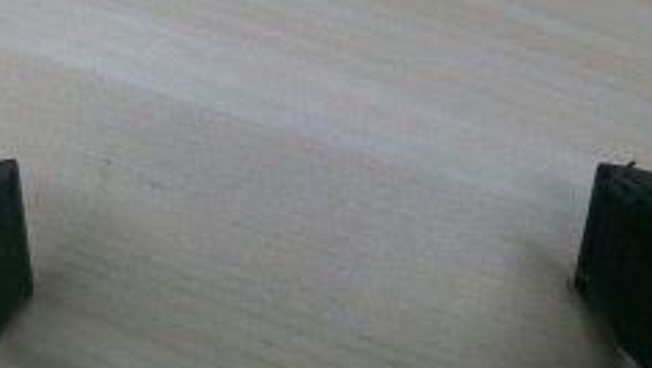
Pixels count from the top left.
**Question:** What distance is the spot at pixel x=105, y=190 from the camera at in cm?
**Answer:** 10.2

**Question:** Guess how far the spot at pixel x=240, y=119 is from the lens. (Unit: cm)
**Answer:** 11.1

**Question:** What's the distance from my viewpoint to the spot at pixel x=463, y=160 in cm?
**Answer:** 11.3

**Question:** What depth would a depth sensor at the camera report for the spot at pixel x=482, y=59 in cm?
**Answer:** 12.3

**Question:** the depth at the spot at pixel x=394, y=273 in cm?
**Answer:** 10.3

**Question:** What's the depth of the spot at pixel x=6, y=39 in this frame in cm?
**Answer:** 11.3

**Question:** Could you tell me how far apart the spot at pixel x=463, y=160 and the spot at pixel x=193, y=240 really are in cm?
**Answer:** 5.1

